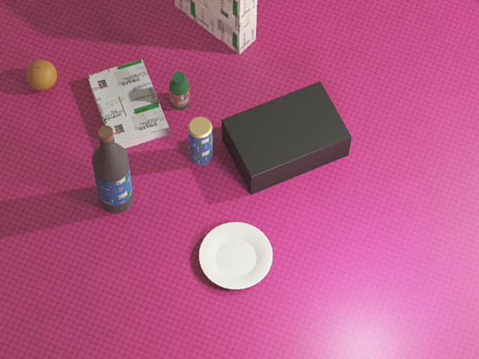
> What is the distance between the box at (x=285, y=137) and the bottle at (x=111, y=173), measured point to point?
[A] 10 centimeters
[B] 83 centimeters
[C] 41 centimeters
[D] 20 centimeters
C
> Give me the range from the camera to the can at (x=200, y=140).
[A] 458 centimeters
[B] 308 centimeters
B
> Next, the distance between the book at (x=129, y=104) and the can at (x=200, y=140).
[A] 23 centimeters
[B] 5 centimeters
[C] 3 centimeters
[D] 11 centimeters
A
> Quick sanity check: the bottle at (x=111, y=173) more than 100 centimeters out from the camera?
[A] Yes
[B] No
A
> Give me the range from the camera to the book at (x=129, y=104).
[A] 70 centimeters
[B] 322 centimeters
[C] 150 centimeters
B
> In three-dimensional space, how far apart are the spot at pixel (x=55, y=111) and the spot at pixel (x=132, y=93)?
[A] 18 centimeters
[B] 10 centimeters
A
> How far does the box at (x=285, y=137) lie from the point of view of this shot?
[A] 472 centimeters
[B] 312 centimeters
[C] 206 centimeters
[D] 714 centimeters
B
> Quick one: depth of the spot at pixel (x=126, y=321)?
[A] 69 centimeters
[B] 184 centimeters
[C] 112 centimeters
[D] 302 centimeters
D
